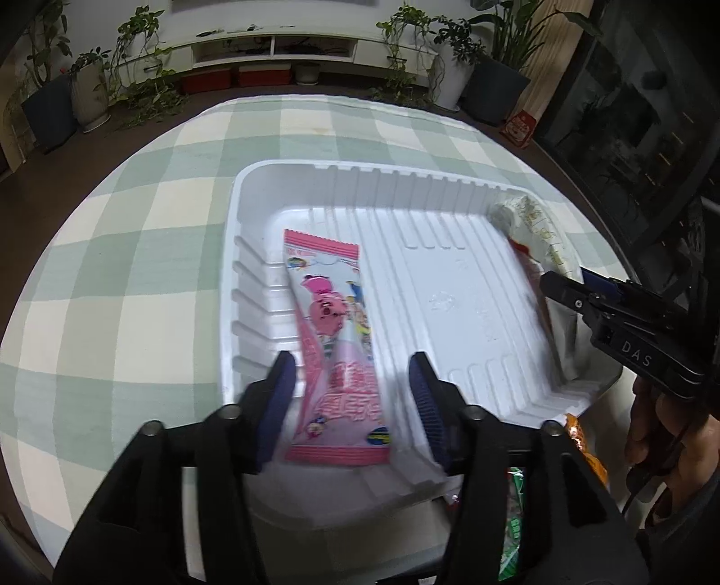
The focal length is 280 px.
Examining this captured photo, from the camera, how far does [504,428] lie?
0.062 meters

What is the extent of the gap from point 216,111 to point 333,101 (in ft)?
0.488

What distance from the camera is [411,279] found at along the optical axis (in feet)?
0.576

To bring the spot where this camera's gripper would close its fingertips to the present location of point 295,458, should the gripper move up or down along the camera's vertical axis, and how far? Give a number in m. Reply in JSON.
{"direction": "down", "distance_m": 0.039}

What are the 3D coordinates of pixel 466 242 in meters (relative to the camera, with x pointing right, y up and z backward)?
(0.092, 0.036, -0.206)

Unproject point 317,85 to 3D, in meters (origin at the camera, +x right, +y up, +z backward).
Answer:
(-0.233, 1.405, -1.545)

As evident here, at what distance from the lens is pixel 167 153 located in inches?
8.37

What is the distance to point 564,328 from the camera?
0.156 metres

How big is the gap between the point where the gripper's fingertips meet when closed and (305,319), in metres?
0.029

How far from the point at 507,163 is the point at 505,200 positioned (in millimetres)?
148

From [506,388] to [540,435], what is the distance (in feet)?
0.345

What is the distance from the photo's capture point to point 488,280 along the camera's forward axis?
0.625 feet

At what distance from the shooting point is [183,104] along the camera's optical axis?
120.5 centimetres

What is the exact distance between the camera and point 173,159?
20.9cm

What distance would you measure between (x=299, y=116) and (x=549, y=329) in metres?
0.322

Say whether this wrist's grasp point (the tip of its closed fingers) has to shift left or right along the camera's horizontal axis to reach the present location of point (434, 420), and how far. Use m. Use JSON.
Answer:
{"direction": "right", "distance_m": 0.026}

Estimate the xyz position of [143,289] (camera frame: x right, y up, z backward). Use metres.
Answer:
(-0.133, -0.001, -0.142)

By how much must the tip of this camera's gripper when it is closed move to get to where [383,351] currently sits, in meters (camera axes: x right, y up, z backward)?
(0.018, 0.000, -0.017)

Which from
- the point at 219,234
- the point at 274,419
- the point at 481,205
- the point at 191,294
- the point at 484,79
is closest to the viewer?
the point at 274,419

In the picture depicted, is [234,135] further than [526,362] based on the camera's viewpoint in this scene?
Yes

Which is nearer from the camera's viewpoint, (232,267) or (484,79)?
(232,267)

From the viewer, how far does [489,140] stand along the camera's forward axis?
351 millimetres

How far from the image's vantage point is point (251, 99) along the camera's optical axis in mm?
278

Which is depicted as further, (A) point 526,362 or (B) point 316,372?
(A) point 526,362

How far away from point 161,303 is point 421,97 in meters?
2.215

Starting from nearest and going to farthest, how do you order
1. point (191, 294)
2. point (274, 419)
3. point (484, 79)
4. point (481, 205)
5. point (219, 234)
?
1. point (274, 419)
2. point (191, 294)
3. point (219, 234)
4. point (481, 205)
5. point (484, 79)

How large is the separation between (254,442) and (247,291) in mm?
85
